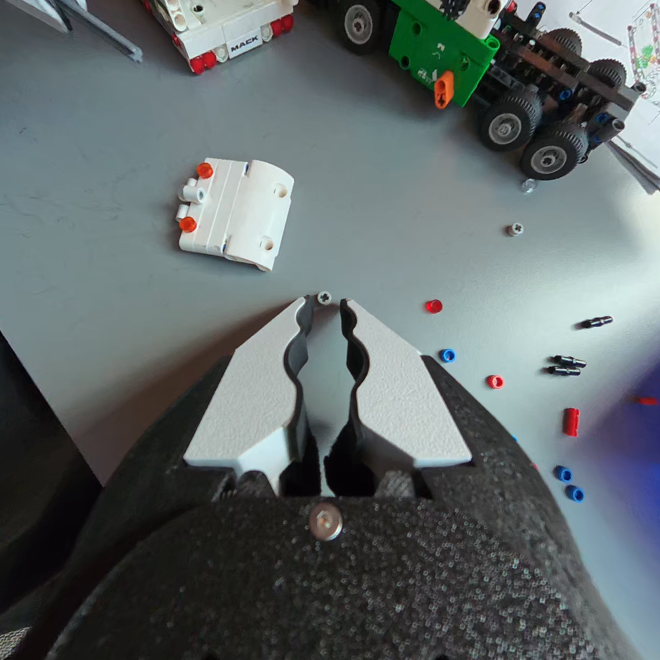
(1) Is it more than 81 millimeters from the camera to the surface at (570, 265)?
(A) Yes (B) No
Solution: A
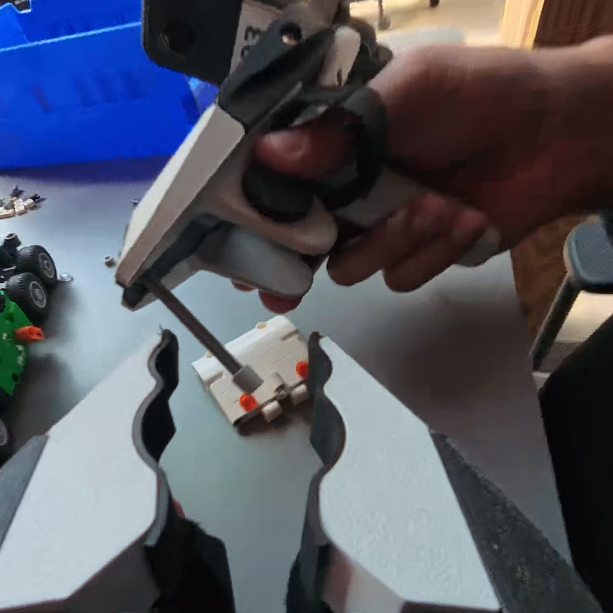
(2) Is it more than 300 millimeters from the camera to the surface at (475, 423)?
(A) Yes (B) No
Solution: B
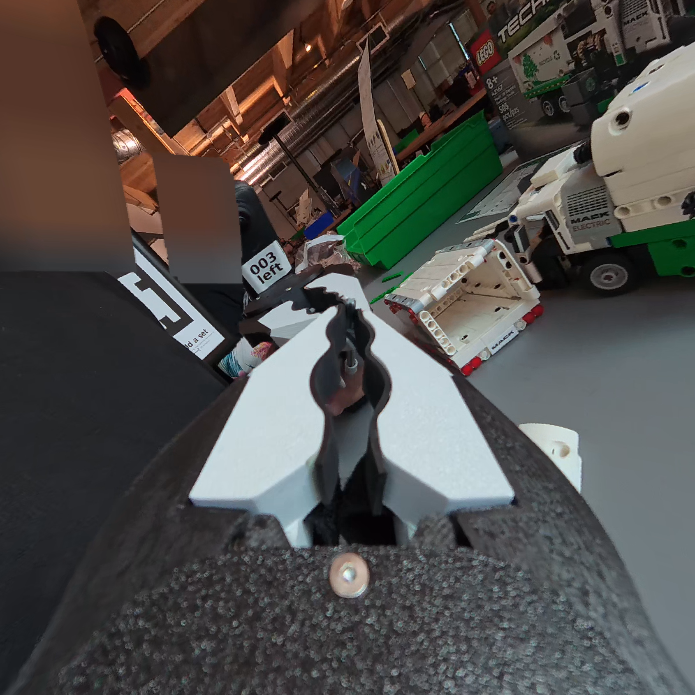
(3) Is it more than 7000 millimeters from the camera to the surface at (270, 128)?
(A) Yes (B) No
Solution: B
